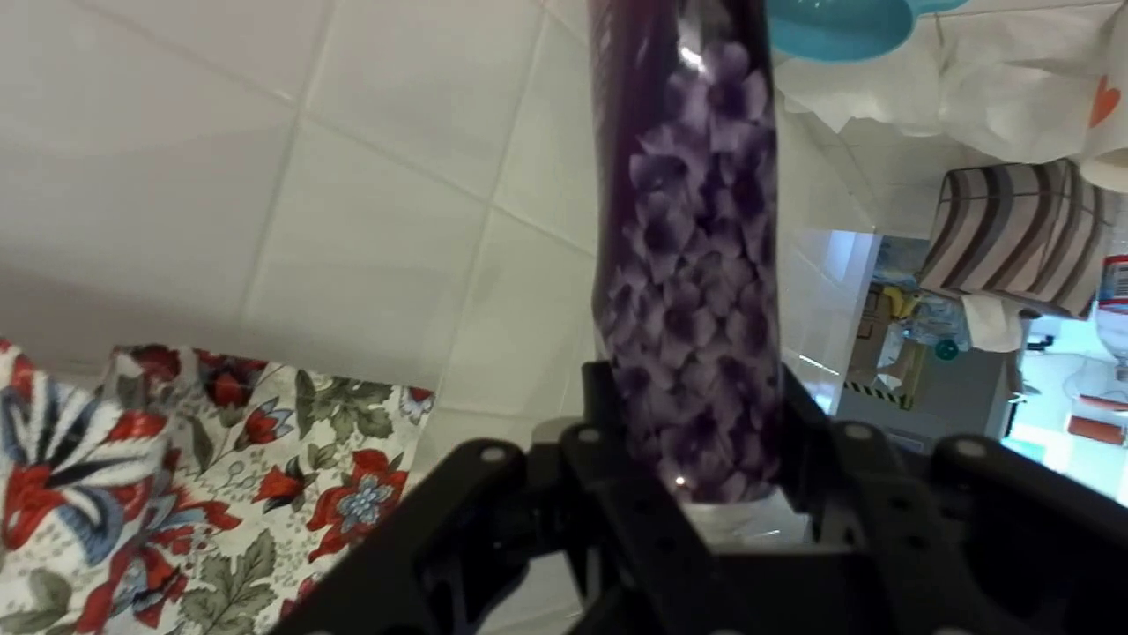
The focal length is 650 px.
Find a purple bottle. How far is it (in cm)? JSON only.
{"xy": [683, 302], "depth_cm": 13.9}
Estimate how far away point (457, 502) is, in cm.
10.4
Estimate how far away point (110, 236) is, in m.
0.218
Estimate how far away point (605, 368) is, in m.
0.155
